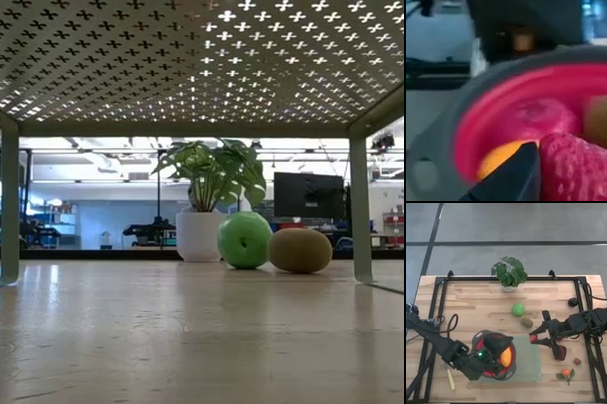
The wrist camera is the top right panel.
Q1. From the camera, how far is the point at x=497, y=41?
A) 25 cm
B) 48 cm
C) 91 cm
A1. A) 25 cm

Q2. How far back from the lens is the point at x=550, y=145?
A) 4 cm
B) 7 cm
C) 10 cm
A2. C) 10 cm

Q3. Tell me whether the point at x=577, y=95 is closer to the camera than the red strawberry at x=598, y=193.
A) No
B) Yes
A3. A) No

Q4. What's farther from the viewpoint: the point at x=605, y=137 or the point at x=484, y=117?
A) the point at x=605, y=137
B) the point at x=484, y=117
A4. B) the point at x=484, y=117

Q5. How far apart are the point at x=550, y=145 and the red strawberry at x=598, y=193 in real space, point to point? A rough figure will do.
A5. 2 cm

